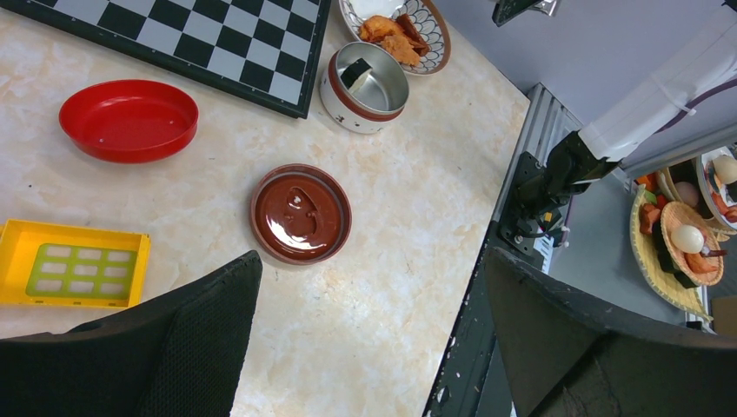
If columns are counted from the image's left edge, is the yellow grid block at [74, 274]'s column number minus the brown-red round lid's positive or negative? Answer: negative
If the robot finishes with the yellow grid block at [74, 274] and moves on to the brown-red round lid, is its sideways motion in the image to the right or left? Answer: right
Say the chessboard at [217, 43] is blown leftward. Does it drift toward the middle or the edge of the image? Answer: the edge
